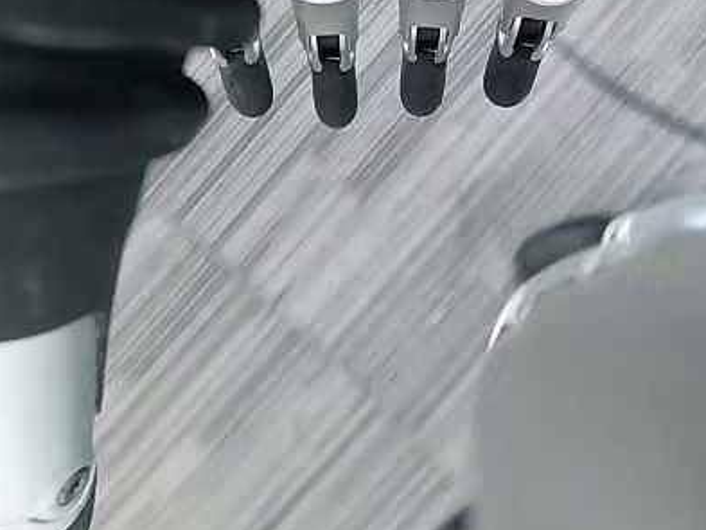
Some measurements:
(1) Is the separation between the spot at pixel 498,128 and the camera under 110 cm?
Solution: yes
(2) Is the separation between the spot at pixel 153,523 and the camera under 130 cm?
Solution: yes
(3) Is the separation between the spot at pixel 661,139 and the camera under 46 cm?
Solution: no
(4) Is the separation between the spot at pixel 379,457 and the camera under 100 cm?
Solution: yes
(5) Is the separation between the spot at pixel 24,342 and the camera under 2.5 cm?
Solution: no
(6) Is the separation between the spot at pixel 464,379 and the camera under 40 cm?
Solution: no
